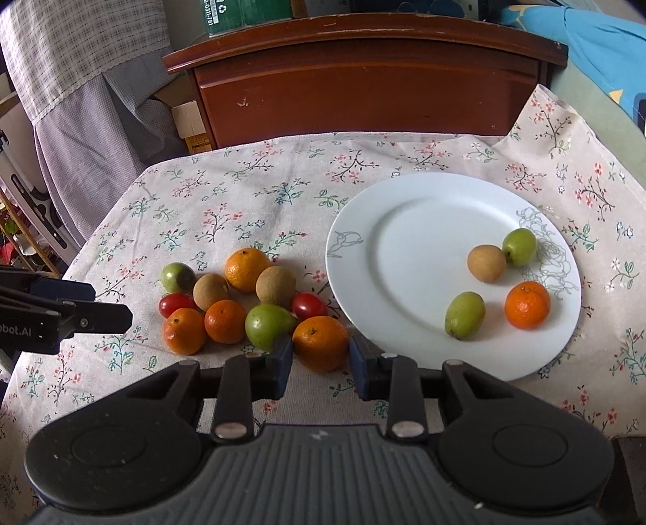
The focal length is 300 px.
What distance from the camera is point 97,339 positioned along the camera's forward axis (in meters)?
0.21

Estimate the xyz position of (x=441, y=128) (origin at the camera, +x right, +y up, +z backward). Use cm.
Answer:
(15.3, 17.8, -32.2)

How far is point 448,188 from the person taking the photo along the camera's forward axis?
0.26m

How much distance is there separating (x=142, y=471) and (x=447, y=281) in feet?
0.68

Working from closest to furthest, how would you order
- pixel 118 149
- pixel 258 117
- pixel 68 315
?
1. pixel 68 315
2. pixel 258 117
3. pixel 118 149

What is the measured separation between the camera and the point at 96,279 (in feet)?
0.86

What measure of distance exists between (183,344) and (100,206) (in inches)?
22.04

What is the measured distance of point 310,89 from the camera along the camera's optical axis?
1.031 ft

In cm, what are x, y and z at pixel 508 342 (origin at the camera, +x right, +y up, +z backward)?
(11.9, -4.4, -15.7)

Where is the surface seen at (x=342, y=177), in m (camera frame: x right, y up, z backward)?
(0.025, 0.100, -0.308)

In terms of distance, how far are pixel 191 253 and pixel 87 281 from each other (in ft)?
0.47

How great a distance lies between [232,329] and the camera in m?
0.18

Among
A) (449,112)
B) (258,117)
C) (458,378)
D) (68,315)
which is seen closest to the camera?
(458,378)

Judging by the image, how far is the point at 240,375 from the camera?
0.272 ft

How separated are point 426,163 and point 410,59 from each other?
12.4 centimetres

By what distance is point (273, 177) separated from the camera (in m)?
0.33

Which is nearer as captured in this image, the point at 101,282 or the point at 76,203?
the point at 101,282

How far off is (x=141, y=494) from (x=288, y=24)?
0.36 metres

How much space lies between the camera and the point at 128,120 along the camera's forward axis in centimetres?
43.8

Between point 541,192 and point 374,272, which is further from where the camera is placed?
point 541,192

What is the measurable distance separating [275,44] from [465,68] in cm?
21.4

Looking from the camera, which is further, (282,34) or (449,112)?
(449,112)

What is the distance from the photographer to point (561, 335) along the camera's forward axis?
14.6 cm
